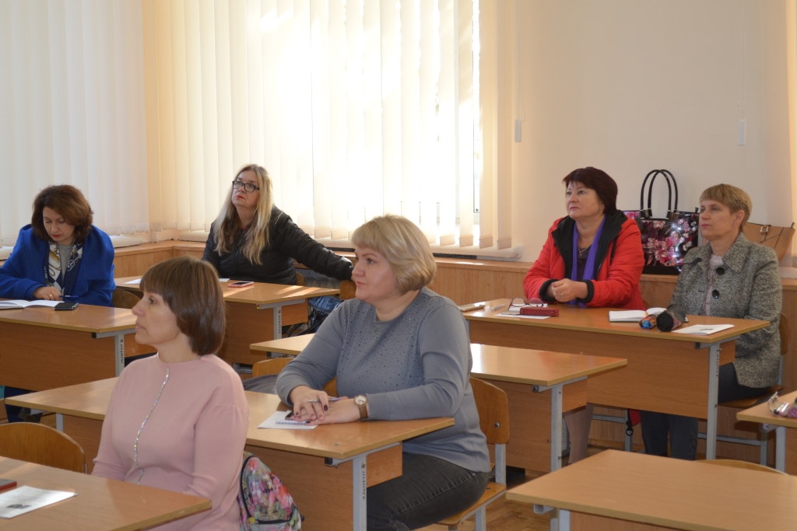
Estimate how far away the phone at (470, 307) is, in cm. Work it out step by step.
Edges: (459, 309), (485, 304)
Physical span across the line of sight ≈ 10.5 cm
Apparent span = √((485 − 459)² + (309 − 304)²) = 26 px
Focal length ≈ 1330 px
Depth = focal length × physical span ÷ apparent span = 1330 × 10.5 ÷ 26 = 537.1 cm
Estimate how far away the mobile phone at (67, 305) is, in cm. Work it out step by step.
Edges: (54, 306), (78, 306)
Physical span across the line of sight ≈ 10.0 cm
Apparent span = 78 − 54 = 24 px
Depth = focal length × physical span ÷ apparent span = 1330 × 10.0 ÷ 24 = 554.2 cm
